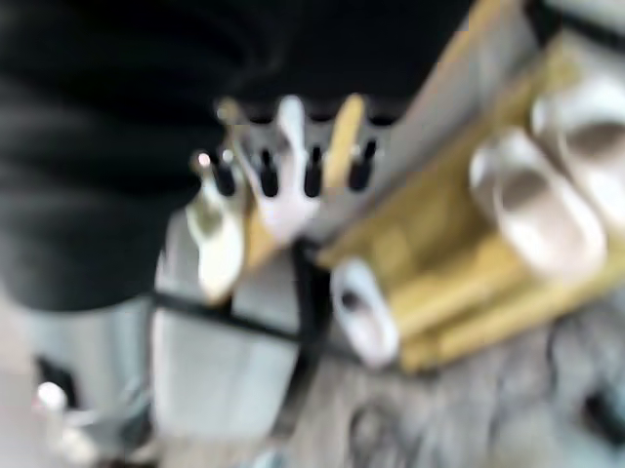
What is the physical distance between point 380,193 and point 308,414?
81.3 cm

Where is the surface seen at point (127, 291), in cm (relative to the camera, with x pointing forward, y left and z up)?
(13.0, 7.2, -1.8)

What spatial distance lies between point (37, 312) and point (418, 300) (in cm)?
58.9

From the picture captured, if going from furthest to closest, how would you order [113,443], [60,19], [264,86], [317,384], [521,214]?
[317,384], [521,214], [113,443], [264,86], [60,19]

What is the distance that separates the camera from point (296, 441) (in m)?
1.079

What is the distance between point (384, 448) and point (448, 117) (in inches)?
32.85

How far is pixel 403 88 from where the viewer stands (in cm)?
8.0

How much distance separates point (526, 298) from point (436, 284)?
21.0 cm

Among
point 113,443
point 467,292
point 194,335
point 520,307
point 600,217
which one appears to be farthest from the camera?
point 194,335

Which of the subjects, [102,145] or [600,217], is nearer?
[102,145]

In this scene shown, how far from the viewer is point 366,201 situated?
2.530ft

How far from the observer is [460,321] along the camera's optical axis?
2.330 feet

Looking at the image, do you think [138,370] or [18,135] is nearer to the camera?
[18,135]

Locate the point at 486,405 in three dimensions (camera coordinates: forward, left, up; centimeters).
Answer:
(69.2, -42.2, -35.3)

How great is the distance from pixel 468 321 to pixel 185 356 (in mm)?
698

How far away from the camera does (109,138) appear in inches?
3.48

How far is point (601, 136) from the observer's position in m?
0.448

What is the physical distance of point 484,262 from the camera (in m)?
0.530

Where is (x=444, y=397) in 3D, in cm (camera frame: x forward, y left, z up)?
(76.7, -36.3, -37.2)

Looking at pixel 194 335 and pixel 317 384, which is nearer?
pixel 194 335

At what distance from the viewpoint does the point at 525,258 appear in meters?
0.459

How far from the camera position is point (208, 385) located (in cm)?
85.2

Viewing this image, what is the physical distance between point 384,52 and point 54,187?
106mm
